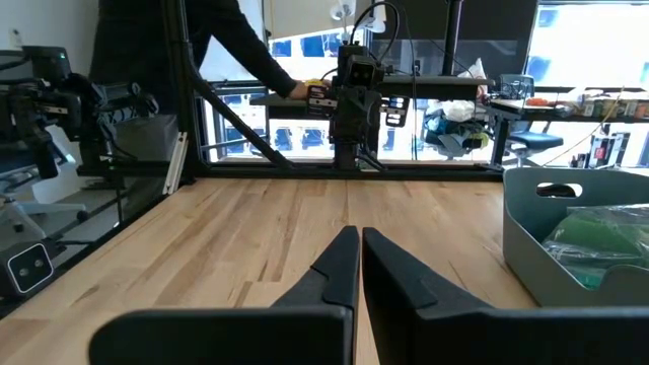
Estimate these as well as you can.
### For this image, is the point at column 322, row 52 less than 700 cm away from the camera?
yes

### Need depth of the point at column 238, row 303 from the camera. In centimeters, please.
Depth: 35.6 cm.

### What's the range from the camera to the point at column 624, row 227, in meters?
It's 0.328 m away.

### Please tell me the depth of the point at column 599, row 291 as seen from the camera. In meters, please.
0.250 m.

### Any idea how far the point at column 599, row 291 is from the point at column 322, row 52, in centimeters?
Straight line: 348.2 cm.

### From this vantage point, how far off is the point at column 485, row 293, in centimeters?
Maybe 37.5 cm.

